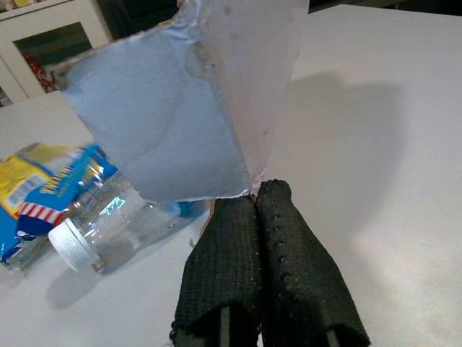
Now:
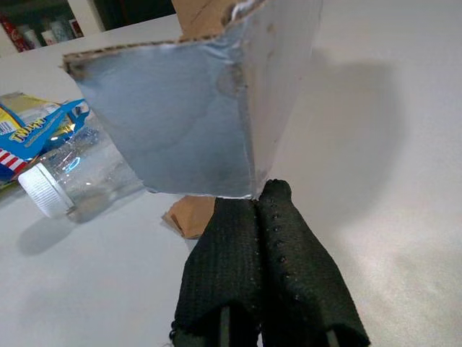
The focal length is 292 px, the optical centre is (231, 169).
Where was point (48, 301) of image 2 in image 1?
out of view
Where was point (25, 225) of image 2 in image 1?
[53, 278]
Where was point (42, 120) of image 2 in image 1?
[68, 168]
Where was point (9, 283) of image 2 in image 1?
[38, 343]
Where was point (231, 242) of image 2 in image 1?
on the gripper
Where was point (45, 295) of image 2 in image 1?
out of view
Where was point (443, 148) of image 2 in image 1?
out of view
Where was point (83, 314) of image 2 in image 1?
out of view
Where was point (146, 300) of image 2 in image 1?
out of view
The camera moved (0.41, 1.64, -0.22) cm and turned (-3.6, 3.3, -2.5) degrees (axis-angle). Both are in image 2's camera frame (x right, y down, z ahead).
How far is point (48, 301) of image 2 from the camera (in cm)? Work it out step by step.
In image 1: out of view, so can't triangulate
Depth ≈ 13.6 cm
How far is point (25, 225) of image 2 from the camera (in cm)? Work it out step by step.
In image 1: (53, 278)
Lens distortion: small
Without the rotation = (53, 278) rotated by (3.6, -3.3, 2.5) degrees = (29, 253)
Shift in y = 253 − 225 = 28 px
Pixels from centre = 253 − 169 = 84 px
Depth = (focal length × move down − pixels from centre × move ahead) ÷ shift = (292 × 1.64 − 84 × (-0.22)) ÷ 28 = (478.88 − (-18.48)) ÷ 28 = 497.36 ÷ 28 = 17.8 cm
